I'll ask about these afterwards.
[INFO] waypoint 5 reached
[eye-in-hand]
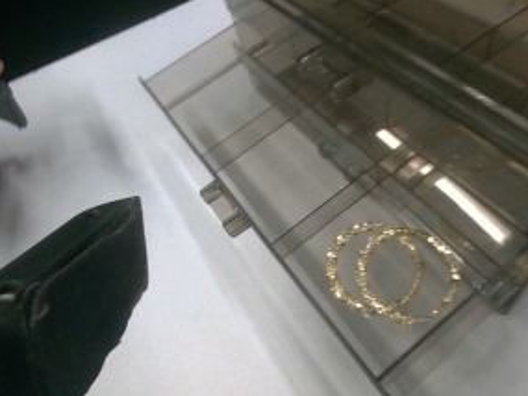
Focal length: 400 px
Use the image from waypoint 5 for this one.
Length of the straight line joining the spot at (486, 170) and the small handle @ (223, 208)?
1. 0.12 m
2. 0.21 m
1
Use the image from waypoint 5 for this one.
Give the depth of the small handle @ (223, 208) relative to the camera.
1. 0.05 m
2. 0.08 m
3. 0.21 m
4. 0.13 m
3
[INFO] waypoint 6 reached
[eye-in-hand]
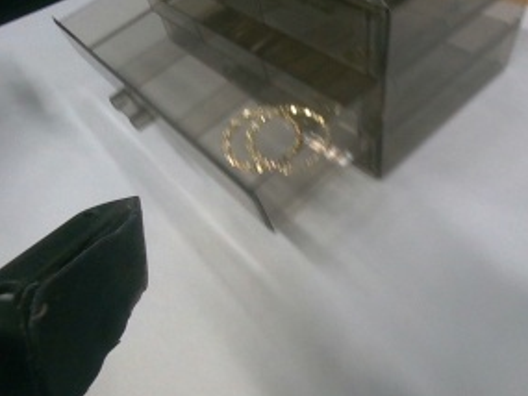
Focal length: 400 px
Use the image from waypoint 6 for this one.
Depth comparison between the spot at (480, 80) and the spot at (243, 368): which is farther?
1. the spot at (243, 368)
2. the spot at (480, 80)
2
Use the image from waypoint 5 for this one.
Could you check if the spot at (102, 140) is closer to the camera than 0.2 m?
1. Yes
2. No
2
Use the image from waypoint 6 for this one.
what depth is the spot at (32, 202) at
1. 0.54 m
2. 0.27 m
2
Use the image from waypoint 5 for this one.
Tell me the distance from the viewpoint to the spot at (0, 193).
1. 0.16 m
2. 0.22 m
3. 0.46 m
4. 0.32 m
4
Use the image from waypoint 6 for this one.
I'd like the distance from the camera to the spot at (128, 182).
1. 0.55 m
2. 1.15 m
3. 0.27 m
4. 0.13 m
3
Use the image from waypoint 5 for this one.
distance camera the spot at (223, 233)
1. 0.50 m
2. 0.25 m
2
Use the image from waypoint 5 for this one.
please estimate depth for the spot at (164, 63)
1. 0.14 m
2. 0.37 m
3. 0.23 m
2
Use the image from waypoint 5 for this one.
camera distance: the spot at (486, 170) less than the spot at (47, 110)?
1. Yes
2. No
1
